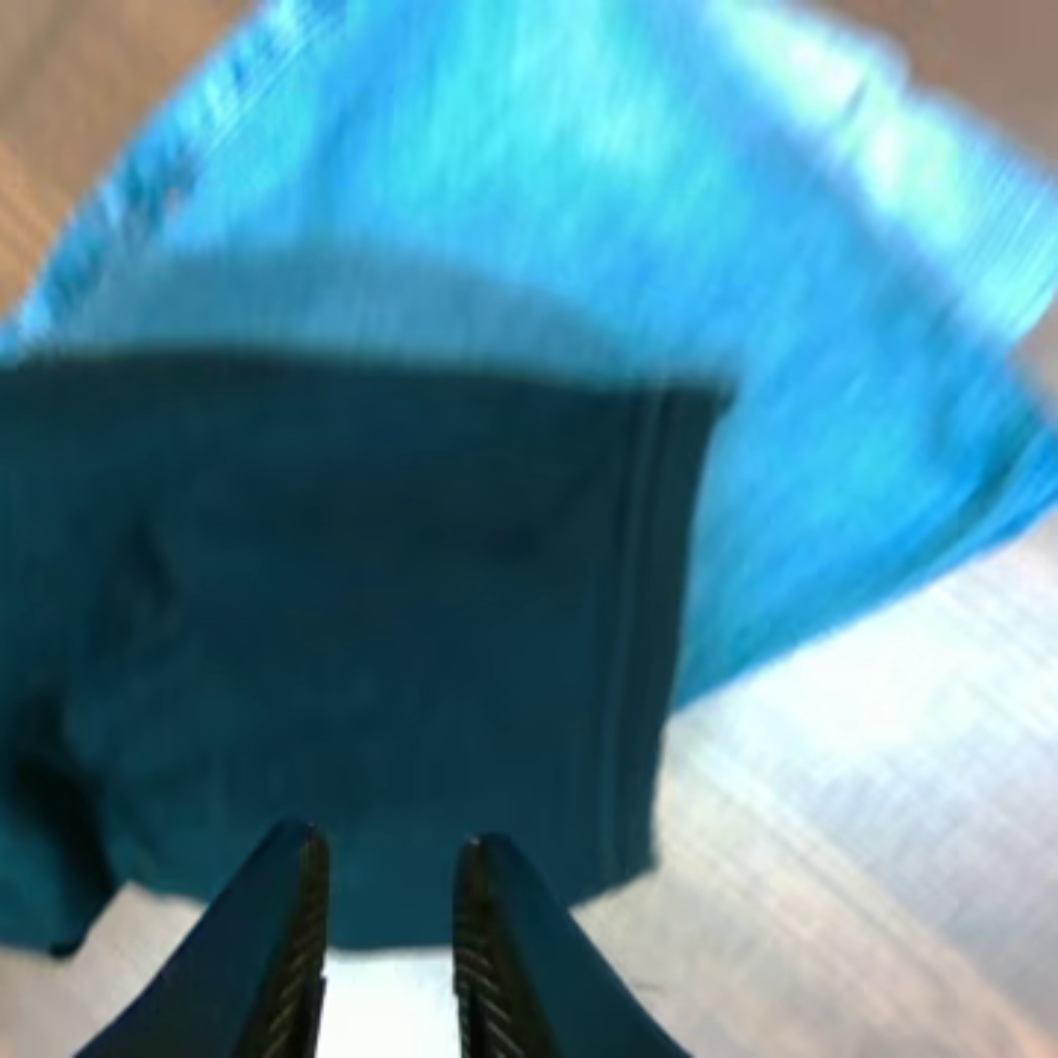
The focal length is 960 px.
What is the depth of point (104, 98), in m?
0.38
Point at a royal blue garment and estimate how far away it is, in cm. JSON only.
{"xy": [665, 160], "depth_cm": 27.0}
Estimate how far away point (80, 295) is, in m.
0.33
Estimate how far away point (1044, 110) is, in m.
0.31
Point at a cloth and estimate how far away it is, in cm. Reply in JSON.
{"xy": [239, 589], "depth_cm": 23.9}
